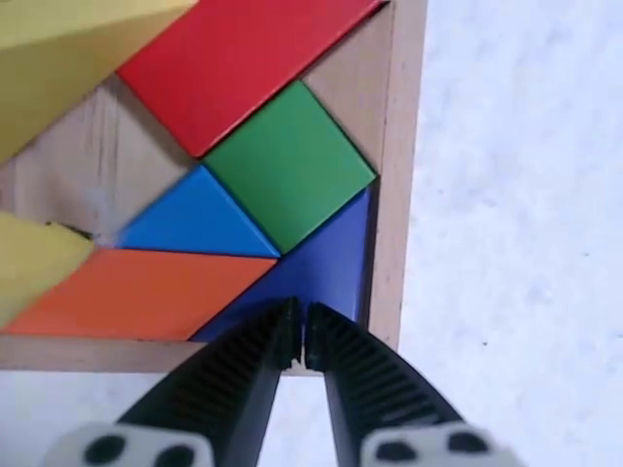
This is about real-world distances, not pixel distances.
<question>So how far is point <541, 139> from point <252, 90>?</question>
<answer>The distance is about 0.092 metres.</answer>
<question>Could you estimate how far point <325, 25> is from the camera?</question>
<answer>It's roughly 0.115 metres from the lens.</answer>
<question>Next: depth of point <541, 139> minus depth of point <260, 89>.</question>
<answer>0.025 metres, approximately.</answer>
<question>From the camera's point of view, is point <472, 124> or point <252, 90> farther away?</question>
<answer>Point <472, 124> lies farther out.</answer>
<question>Which is nearer to the camera, would you say: point <109, 449> or point <534, 400>?</question>
<answer>Looks like point <109, 449>.</answer>
<question>In three-dimensional space, how far apart are point <260, 89> and point <109, 449>?</question>
<answer>~0.087 metres</answer>
<question>I want to know how far point <472, 124> is from point <534, 400>.</question>
<answer>Straight line: 0.096 metres.</answer>
